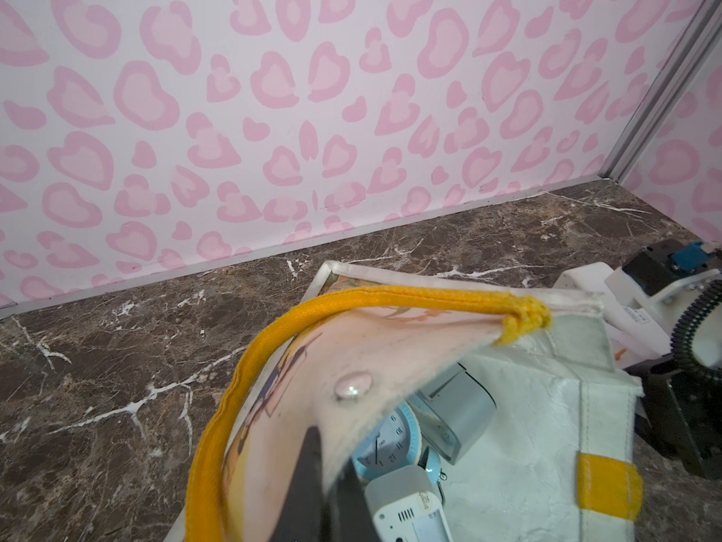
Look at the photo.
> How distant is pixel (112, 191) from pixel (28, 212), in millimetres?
119 millimetres.
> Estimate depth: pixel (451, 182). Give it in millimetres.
585 millimetres.
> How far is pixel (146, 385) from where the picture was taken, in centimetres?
36.1 centimetres.
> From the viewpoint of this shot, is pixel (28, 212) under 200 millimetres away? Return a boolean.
False
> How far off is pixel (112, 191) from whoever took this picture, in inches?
15.4 inches.
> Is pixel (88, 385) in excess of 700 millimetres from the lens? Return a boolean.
False
